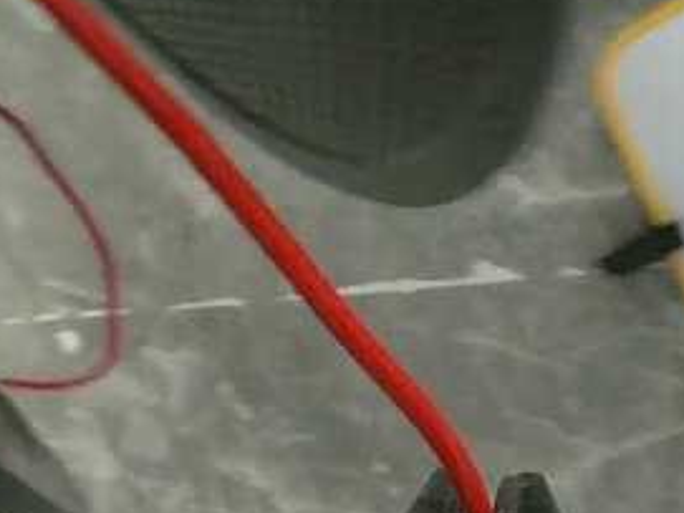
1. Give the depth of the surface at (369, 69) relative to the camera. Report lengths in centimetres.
It's 14.4 centimetres away.
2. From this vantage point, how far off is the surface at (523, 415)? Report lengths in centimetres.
Close to 44.3 centimetres.
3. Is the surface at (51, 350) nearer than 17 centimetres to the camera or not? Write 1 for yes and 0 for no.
0
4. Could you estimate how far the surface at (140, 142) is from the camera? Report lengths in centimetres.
Around 43.0 centimetres.
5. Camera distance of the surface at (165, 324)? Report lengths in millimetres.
That's 418 millimetres.
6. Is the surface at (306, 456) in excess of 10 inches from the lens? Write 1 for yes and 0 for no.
1
